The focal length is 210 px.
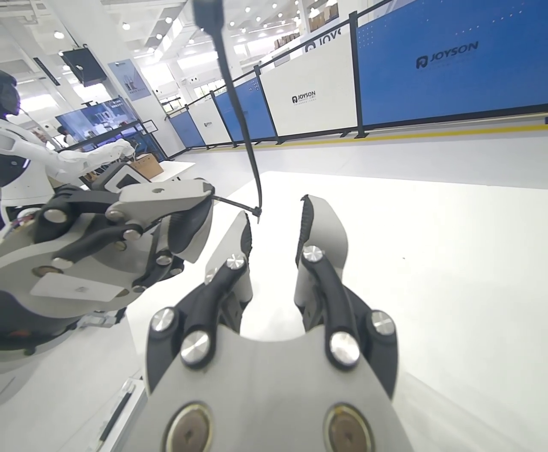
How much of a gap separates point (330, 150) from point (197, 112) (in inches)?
113.18

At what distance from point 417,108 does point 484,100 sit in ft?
1.482

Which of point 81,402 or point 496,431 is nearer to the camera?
point 496,431

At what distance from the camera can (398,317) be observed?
0.235 m

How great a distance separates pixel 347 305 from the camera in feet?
0.226

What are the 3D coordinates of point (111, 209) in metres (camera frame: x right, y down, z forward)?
(-0.086, -0.004, 0.098)

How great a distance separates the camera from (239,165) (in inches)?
108.96

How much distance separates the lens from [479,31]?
1.345 meters

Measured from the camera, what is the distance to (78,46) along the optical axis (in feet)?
9.391

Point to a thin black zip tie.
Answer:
(239, 111)

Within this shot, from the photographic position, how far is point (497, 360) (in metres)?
0.182

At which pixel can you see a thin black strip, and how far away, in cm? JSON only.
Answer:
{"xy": [117, 412], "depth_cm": 83.8}

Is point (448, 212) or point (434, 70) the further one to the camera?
point (434, 70)

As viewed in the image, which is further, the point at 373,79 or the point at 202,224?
the point at 373,79

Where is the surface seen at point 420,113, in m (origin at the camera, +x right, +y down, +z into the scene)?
(1.360, -0.987, 1.833)

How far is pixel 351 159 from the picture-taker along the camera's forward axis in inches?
75.05

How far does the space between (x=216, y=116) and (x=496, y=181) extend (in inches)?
143.69

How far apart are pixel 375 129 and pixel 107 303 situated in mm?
2605

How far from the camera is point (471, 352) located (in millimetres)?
192
